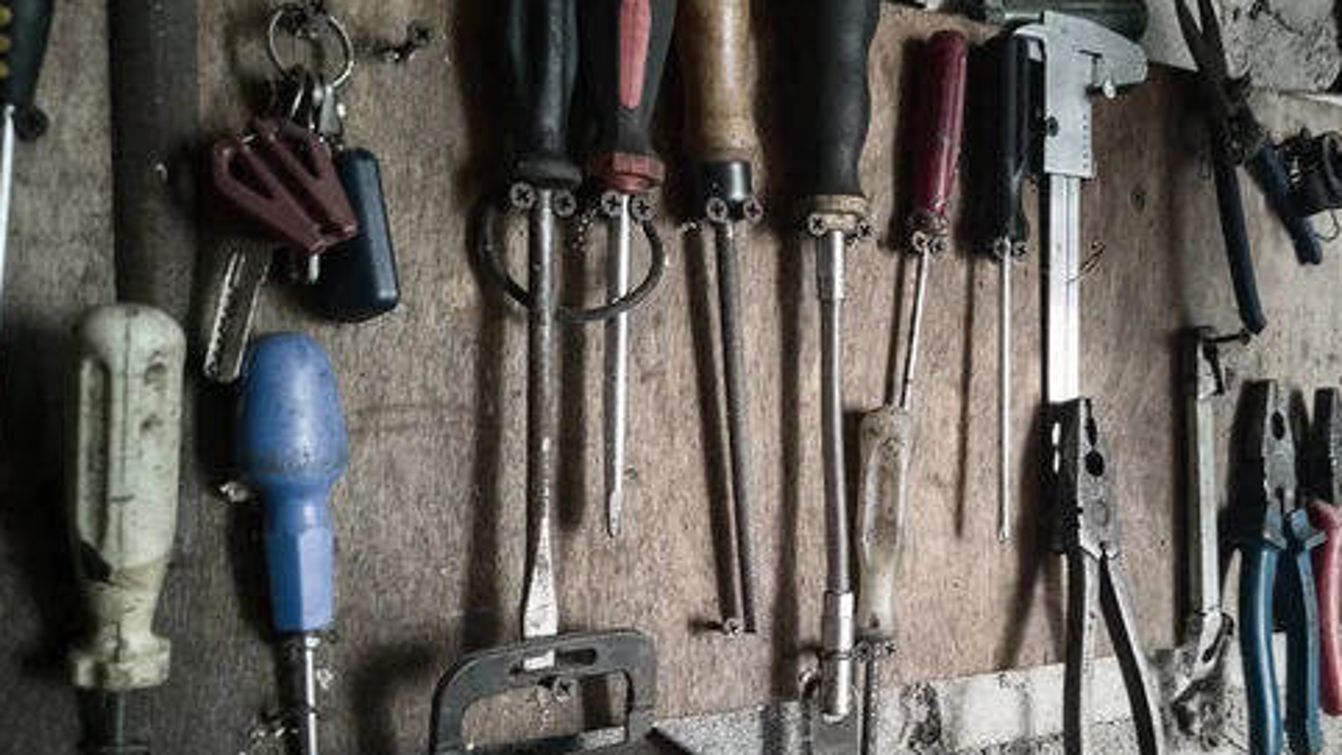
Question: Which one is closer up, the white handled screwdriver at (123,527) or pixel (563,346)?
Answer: the white handled screwdriver at (123,527)

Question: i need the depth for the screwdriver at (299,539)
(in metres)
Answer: about 0.504 meters

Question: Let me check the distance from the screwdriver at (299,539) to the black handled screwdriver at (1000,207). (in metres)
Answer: about 0.310 meters

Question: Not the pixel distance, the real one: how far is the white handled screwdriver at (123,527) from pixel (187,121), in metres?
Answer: about 0.137 meters

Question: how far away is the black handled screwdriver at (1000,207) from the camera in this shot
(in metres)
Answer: about 0.639 meters

